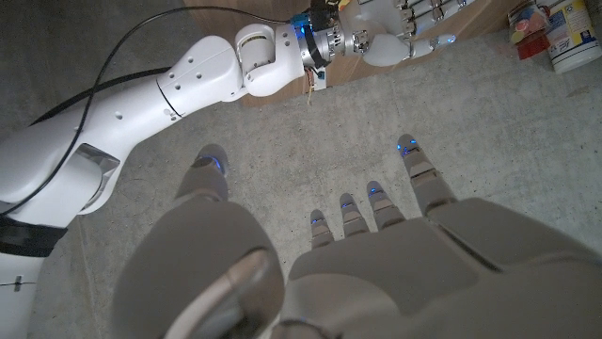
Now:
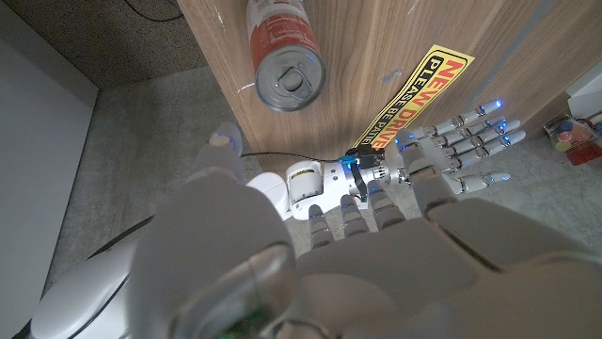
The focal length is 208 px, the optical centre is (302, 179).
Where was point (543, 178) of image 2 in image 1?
[491, 73]
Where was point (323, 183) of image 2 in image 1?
[275, 50]
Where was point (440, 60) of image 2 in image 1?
out of view
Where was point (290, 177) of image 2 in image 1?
[240, 45]
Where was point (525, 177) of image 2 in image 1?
[477, 72]
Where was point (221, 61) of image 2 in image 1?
out of view
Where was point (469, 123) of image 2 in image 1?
out of view
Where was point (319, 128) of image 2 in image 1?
out of view
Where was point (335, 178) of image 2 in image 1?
[287, 43]
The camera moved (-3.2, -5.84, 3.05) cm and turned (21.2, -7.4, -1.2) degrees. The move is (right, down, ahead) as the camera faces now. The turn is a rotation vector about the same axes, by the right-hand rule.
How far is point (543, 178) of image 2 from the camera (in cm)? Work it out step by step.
Match in image 1: (491, 73)
Lens distortion: small, but non-square pixels can throw off triangulation
Depth by eye: about 76.1 cm
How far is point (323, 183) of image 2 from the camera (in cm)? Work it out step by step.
Match in image 1: (275, 50)
Lens distortion: small, but non-square pixels can throw off triangulation
Depth by eye: about 35.1 cm
